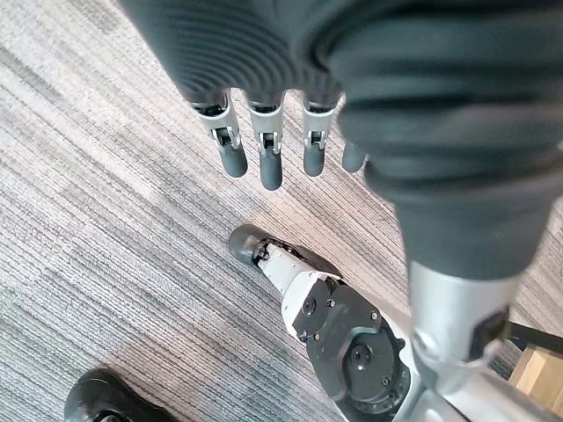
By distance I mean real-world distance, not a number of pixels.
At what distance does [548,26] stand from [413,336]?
0.07 meters

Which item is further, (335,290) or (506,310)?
(335,290)

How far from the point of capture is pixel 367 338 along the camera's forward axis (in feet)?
0.54

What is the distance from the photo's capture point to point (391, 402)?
0.471 feet

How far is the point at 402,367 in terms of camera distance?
0.478 ft

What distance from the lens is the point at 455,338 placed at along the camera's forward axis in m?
0.06

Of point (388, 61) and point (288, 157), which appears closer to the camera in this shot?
point (388, 61)

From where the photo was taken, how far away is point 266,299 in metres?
0.46

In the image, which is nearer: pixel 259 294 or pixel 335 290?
pixel 335 290

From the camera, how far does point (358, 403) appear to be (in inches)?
6.17

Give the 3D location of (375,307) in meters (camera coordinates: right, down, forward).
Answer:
(0.055, 0.058, 0.171)

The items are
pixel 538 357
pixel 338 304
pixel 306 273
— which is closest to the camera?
pixel 338 304

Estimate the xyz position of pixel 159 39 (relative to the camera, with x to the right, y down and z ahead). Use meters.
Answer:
(-0.029, -0.040, 0.060)

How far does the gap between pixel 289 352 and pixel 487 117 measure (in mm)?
490

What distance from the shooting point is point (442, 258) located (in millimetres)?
56

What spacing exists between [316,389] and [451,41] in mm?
543

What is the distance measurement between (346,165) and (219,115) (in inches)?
3.31

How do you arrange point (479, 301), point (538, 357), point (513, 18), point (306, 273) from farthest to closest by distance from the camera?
point (538, 357), point (306, 273), point (479, 301), point (513, 18)

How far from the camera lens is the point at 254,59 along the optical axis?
65 millimetres

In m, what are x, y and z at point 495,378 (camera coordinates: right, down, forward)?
(0.090, 0.070, 0.115)

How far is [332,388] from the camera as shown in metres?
0.17
